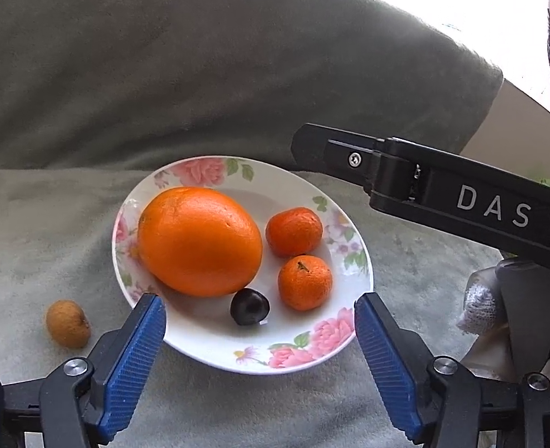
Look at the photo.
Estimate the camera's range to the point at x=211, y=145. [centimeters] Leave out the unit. 31.3
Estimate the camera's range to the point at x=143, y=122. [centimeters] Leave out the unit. 27.4
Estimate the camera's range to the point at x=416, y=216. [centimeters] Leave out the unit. 8.2
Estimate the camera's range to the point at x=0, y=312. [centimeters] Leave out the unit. 15.3
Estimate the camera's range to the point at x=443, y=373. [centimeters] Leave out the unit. 7.2
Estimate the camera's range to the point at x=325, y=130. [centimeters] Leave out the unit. 13.3
